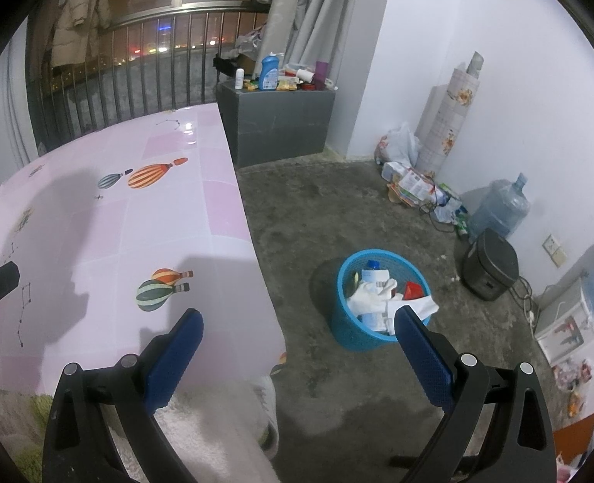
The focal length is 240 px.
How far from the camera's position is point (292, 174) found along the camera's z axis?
1.16 m

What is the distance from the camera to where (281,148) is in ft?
3.86

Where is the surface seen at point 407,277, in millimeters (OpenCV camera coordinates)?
(290, 94, 579)

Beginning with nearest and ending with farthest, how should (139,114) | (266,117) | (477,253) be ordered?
(477,253)
(266,117)
(139,114)

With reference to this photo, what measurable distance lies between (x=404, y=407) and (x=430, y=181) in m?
1.08

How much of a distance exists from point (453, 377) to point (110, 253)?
26.9cm

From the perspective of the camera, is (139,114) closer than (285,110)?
No

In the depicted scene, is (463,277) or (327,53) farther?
(327,53)

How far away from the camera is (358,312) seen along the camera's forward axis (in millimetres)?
508

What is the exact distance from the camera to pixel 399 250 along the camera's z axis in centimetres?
89.3

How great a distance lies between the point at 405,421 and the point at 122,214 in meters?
0.78

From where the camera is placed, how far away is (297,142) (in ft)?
3.92

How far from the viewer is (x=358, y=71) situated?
99.4 cm

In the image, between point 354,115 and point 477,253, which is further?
point 354,115

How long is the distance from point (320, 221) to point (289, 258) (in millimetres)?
232

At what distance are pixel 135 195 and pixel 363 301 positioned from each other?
469mm

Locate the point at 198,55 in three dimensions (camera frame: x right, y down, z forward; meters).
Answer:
(-0.918, -1.732, 1.574)

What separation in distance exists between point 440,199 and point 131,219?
1.27 metres

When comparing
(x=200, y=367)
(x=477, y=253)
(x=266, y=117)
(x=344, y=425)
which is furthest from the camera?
(x=266, y=117)

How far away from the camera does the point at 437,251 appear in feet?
3.02

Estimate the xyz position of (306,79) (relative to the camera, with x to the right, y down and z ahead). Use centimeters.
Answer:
(4.5, -81.5, 100.6)

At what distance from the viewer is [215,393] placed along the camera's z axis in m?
0.14

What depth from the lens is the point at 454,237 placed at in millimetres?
1002
